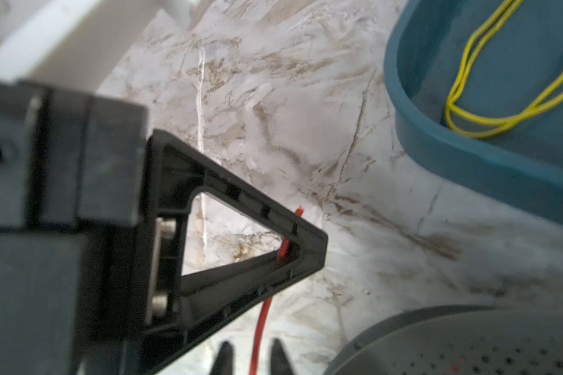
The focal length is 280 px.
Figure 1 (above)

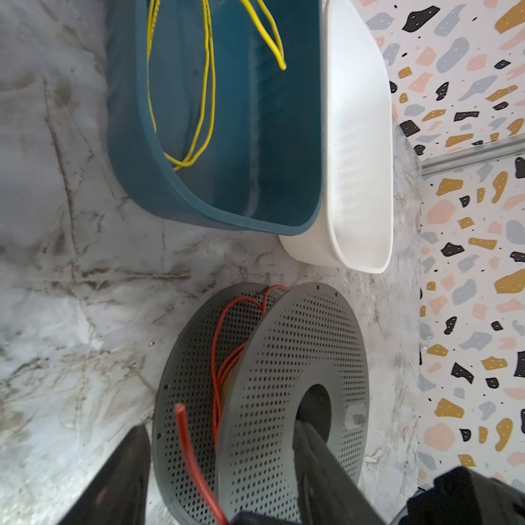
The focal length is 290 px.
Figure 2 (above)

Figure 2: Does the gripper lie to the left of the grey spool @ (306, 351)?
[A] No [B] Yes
[B]
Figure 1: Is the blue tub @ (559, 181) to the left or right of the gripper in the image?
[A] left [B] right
[B]
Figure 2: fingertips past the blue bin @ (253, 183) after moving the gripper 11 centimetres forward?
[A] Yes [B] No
[B]
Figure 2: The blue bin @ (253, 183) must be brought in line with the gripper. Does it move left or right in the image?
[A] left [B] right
[A]
